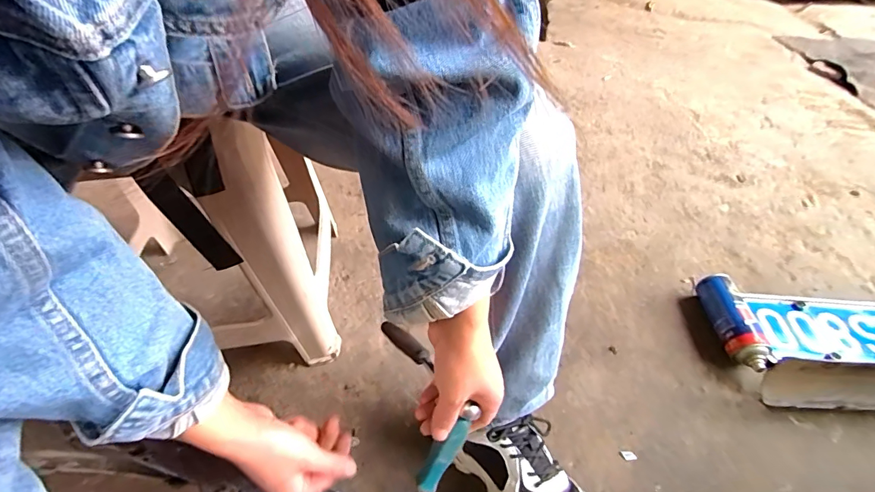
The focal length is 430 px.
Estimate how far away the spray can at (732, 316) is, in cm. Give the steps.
Edges: (709, 275), (760, 371)
Physical span ≈ 19.9 cm
Span in pixels = √((760 - 709)² + (371 - 275)²) = 109 px
Depth = focal length × physical span / span in pixels = 430 × 19.9 / 109 = 78.5 cm
